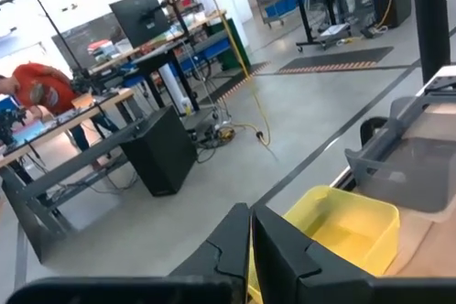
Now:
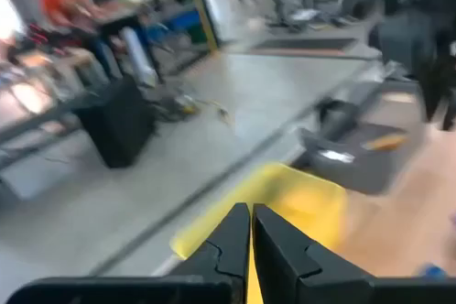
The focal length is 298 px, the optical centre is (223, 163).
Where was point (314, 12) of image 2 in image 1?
[341, 25]
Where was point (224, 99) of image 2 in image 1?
[260, 121]
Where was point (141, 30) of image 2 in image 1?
[175, 63]
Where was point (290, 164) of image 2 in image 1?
[337, 185]
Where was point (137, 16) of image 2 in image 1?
[170, 50]
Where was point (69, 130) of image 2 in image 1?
[116, 163]
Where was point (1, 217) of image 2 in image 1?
[59, 248]
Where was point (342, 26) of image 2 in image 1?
[372, 36]
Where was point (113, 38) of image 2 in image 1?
[150, 74]
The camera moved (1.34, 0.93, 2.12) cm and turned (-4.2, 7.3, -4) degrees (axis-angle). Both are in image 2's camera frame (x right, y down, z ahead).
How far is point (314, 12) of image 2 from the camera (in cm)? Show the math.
Same point in image 1: (341, 25)
Lens distortion: small
With the camera's turn undone = (341, 25) rotated by (4.2, -7.3, 4) degrees = (312, 12)
Shift in x = 312 - 314 = -2 px, too small to triangulate
Depth ≈ 407.4 cm
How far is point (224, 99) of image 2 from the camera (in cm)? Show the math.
Same point in image 1: (260, 121)
Lens distortion: small
With the camera's turn undone = (260, 121) rotated by (4.2, -7.3, 4) degrees = (226, 100)
Shift in x = 226 - 224 = 2 px, too small to triangulate
Depth ≈ 297.5 cm
